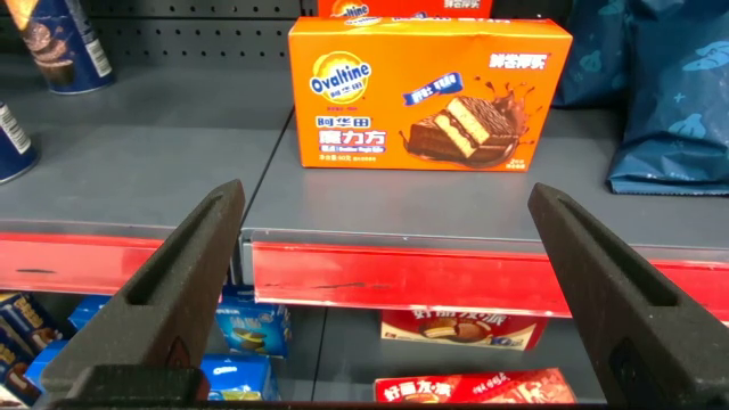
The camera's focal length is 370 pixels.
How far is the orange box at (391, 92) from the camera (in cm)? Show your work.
True size ≈ 18.3 cm
Opposite edges: (294, 91), (553, 96)
Size in pixels = √((553 − 294)² + (96 − 91)²) = 259 px
Distance from the camera = focal length × true size / size in pixels = 370 × 18.3 / 259 = 26.1 cm
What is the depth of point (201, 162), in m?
0.304
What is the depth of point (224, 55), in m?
0.454
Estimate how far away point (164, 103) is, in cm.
38.8
